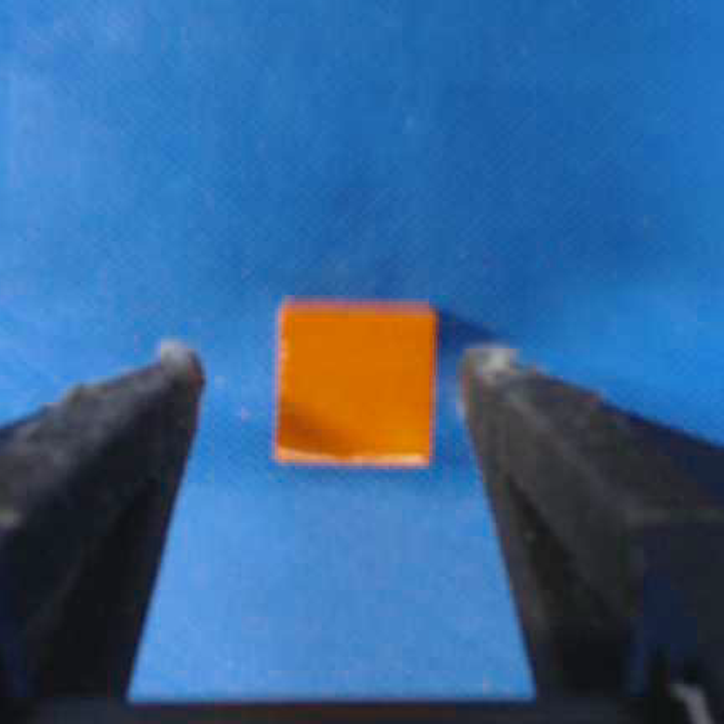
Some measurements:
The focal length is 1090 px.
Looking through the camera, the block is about 0.18 m away.
